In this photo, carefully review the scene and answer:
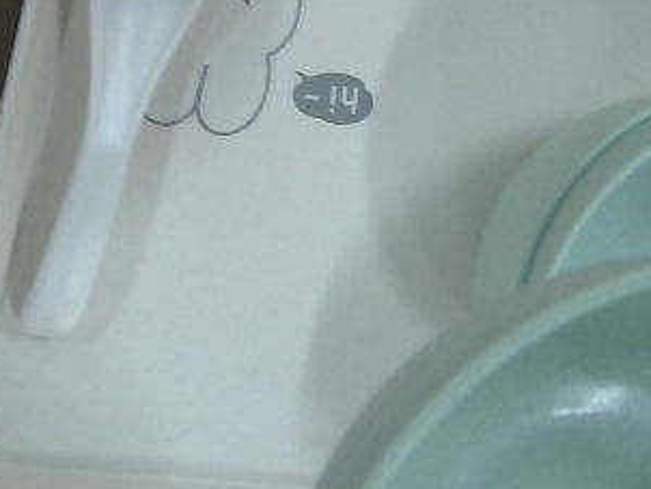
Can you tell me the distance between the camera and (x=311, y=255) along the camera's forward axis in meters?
0.325

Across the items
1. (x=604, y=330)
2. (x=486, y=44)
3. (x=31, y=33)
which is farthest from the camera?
(x=486, y=44)

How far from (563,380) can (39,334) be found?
0.156 m

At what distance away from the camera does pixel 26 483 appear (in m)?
0.299

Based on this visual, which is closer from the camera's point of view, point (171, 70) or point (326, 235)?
point (171, 70)

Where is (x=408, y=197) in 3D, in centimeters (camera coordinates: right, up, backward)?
(2.7, 1.6, -33.5)

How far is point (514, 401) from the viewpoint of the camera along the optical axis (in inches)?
8.05

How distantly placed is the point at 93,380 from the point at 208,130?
0.084 metres

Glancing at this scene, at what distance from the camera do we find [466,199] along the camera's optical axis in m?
0.344

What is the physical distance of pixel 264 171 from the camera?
31.0cm

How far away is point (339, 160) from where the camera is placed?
32.0 centimetres

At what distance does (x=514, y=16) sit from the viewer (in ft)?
1.091

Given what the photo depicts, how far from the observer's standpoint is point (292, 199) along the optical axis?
1.041 ft

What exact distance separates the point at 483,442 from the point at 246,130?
135 mm

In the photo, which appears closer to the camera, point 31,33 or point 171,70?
point 31,33

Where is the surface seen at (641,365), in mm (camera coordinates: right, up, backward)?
(61, -23, -206)

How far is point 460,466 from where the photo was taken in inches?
8.06

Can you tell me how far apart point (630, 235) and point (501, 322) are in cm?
17.3

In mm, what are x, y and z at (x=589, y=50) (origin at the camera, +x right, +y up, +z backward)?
(89, 66, -348)

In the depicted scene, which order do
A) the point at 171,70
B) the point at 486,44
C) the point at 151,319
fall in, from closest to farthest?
the point at 171,70, the point at 151,319, the point at 486,44

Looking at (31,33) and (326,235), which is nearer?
(31,33)

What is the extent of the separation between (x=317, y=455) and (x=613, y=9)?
0.181 m

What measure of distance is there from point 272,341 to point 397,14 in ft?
0.367
